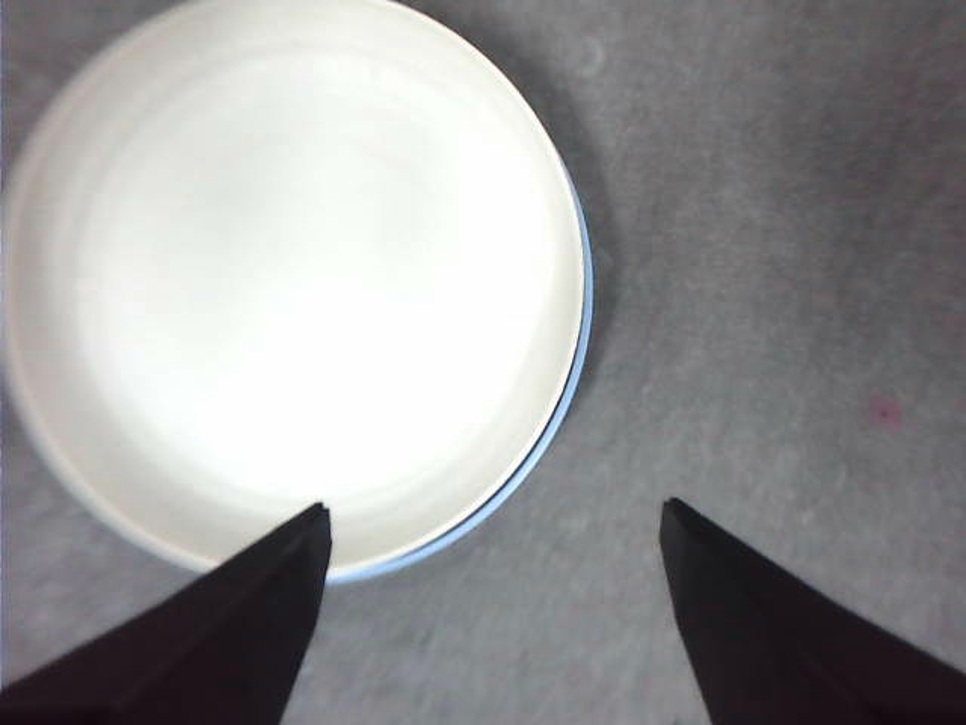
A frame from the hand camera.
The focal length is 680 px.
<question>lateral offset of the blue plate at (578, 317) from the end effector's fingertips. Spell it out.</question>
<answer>right twenty-eight millimetres</answer>
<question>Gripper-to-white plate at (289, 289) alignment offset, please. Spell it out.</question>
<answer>left eighty-one millimetres and up two millimetres</answer>
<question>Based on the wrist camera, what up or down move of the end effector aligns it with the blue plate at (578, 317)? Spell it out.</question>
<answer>up one millimetre</answer>
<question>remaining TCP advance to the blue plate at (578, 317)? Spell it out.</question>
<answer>one hundred nineteen millimetres</answer>
